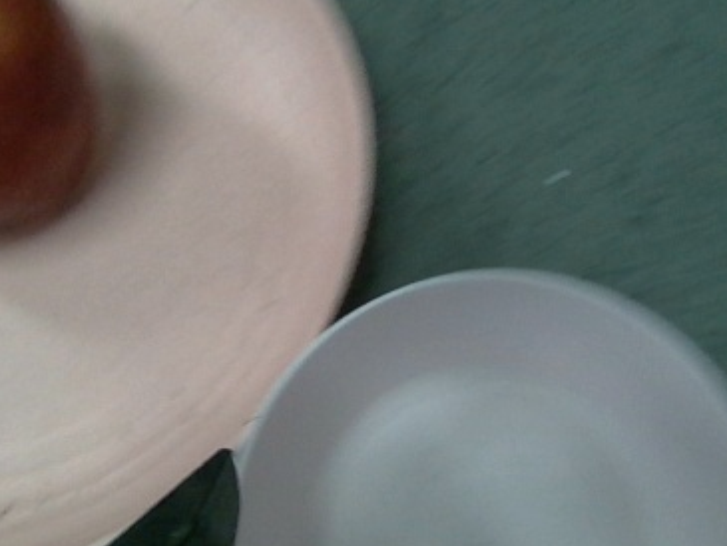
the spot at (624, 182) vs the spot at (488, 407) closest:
The spot at (488, 407)
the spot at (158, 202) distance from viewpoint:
248 mm
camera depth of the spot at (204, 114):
259 mm
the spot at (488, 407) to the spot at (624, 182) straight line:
90 mm
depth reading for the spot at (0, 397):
227 mm
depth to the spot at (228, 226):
244 mm
